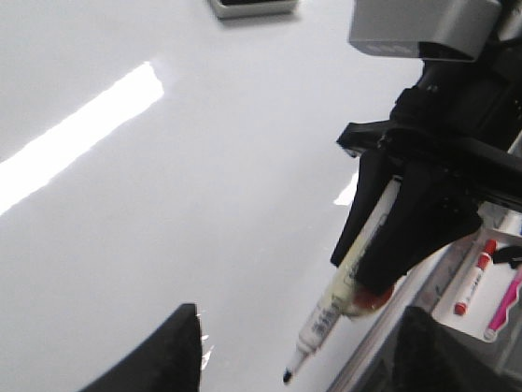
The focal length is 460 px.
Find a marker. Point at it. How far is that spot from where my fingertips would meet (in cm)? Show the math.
Where the fingertips would meet: at (297, 337), depth ≈ 11.6 cm
Marker: at (343, 289), depth ≈ 24.1 cm
Ahead = object depth − fingertip depth = 24.1 − 11.6 = 12.5 cm
Right of the fingertips ≈ 2.3 cm
Down from the fingertips ≈ 1.1 cm
Distance = √(ahead² + right² + down²) = √(12.5² + 2.3² + 1.1²) = 12.8 cm
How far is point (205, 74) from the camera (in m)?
0.49
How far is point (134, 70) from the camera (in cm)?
46.4
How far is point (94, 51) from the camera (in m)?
0.46
